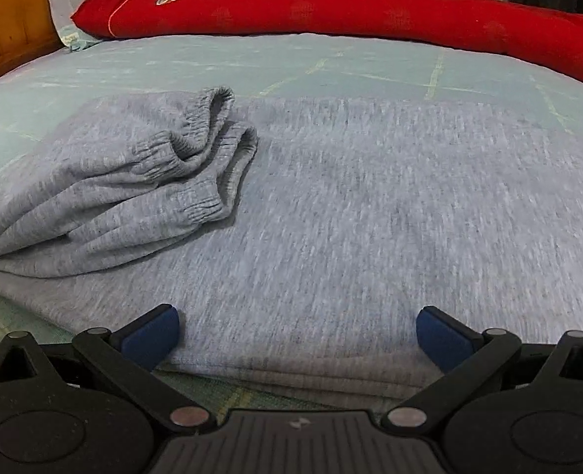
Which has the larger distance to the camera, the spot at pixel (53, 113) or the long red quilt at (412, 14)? the long red quilt at (412, 14)
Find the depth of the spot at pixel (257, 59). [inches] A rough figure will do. ~21 inches
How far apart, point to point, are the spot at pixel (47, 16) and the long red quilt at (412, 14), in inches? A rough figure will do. ~50 inches
